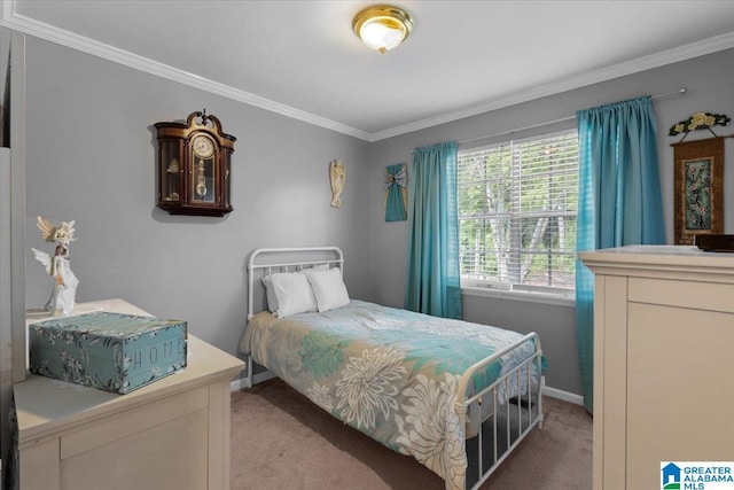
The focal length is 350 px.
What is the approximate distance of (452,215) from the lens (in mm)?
3521

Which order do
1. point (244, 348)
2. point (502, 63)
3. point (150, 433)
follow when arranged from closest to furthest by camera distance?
point (150, 433) < point (502, 63) < point (244, 348)

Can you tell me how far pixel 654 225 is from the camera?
2408mm

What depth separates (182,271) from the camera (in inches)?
108

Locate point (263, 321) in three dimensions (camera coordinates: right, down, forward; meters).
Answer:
(-0.88, 0.65, 2.96)

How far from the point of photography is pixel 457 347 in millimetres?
2117

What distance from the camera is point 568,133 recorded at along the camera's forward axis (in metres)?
2.87

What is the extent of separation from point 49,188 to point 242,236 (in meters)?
1.30

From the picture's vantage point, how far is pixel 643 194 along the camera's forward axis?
2.44 m

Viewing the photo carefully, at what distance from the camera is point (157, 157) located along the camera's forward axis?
260cm

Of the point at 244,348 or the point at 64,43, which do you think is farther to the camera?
the point at 244,348

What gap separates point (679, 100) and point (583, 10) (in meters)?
1.07

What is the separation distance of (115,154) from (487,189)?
3063mm

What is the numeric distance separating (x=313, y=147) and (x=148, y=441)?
317 cm

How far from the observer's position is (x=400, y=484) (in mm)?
1901

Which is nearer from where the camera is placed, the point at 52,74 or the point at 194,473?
the point at 194,473

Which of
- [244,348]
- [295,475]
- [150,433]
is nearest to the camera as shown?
[150,433]

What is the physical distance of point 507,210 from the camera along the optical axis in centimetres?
324

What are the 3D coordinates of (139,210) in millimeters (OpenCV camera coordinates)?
(-1643, -248, 2516)

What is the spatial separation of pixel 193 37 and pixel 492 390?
280 cm

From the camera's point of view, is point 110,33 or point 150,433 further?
point 110,33

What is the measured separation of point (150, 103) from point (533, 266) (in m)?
3.35

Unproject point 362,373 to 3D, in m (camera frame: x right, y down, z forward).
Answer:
(-0.02, 0.78, 2.11)
